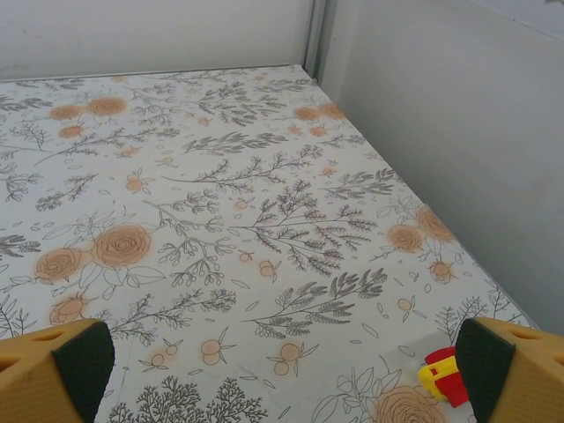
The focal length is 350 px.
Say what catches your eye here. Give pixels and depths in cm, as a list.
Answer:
- red-yellow toy (442,374): 18.1 cm

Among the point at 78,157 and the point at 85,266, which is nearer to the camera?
the point at 85,266

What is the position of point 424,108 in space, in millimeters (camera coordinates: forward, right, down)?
(434, 178, -128)

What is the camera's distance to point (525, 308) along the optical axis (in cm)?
35.1

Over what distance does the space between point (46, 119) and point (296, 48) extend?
1.225ft

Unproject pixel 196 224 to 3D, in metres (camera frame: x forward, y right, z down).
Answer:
(0.275, -0.068, 0.011)

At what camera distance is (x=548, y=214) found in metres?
0.316

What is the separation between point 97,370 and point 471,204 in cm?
40.5

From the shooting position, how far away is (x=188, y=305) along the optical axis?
226mm

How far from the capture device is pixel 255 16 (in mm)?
502

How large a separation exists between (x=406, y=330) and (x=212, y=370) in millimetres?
127

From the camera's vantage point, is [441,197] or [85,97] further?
[441,197]

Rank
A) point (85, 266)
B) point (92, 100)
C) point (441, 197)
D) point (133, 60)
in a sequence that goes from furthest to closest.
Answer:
point (133, 60) > point (441, 197) > point (92, 100) > point (85, 266)

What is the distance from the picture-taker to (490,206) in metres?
0.370

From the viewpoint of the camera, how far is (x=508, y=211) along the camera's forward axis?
1.160 feet

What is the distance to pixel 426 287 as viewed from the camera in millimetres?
257

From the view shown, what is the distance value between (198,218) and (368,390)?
0.565 feet

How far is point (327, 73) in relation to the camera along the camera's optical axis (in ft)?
1.836
